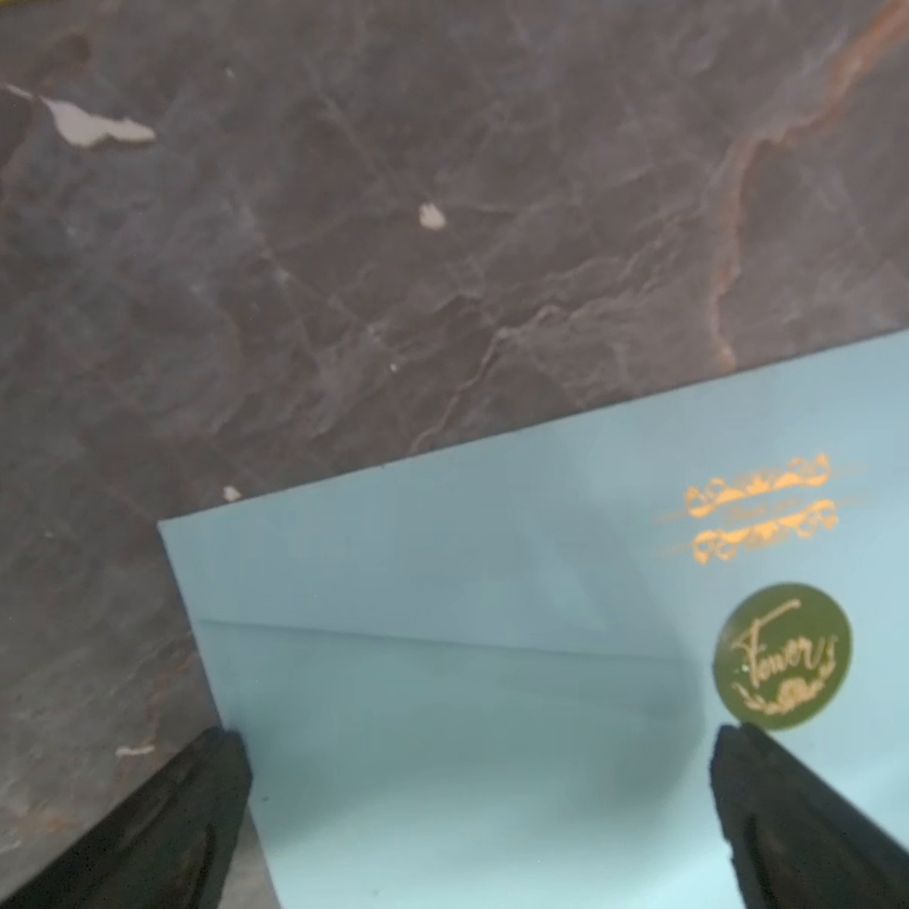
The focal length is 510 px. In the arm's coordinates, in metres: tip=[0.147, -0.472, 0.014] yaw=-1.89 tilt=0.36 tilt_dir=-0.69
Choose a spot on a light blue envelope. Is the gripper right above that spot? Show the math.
Light blue envelope: at (463, 589)
Where the gripper would land: (473, 729)
Gap right in the image ≈ -0.002 m
Gap up in the image ≈ 0.027 m
Image right, in the arm's axes = (cos(yaw), sin(yaw)) = (cos(-1.89), sin(-1.89)) = (-0.314, -0.949)
Image up, in the arm's axes = (-sin(yaw), cos(yaw)) = (0.949, -0.314)
Move = gap right × image right + gap up × image up = -0.002 × (-0.314, -0.949) + 0.027 × (0.949, -0.314) = (0.026, -0.007) m
Goal = tip + move = (0.147, -0.472) + (0.026, -0.007) = (0.173, -0.479) m
Distance to move = √(0.026² + (-0.007)²) = 0.027 m
Lined up (within 0.02 m)? 0.027 ≥ 0.02, so no
